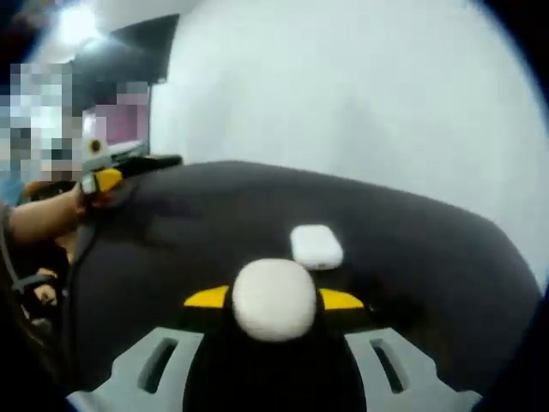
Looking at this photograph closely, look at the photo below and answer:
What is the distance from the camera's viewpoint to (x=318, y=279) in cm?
13.5

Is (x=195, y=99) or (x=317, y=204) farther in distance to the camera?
(x=195, y=99)

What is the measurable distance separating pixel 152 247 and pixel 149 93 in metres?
2.408

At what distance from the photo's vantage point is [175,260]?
14.6 centimetres

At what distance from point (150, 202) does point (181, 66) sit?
143.9cm

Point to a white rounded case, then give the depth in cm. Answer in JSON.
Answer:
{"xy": [316, 246], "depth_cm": 15.3}

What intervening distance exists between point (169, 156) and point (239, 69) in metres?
0.899

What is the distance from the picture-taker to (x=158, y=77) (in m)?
0.458

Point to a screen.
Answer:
(120, 129)

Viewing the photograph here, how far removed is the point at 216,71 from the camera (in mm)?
793

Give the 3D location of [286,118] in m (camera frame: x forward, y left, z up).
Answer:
(0.651, -0.044, 0.350)

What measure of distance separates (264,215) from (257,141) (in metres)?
0.607

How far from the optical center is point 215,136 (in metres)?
0.938

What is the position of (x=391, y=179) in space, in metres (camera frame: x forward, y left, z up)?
(0.480, -0.366, 0.086)

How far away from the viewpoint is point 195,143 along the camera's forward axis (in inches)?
42.79

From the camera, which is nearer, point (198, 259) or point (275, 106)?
point (198, 259)

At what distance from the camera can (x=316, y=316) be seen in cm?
8.5

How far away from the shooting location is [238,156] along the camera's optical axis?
86.9cm

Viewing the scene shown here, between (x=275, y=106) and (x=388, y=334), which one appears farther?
(x=275, y=106)
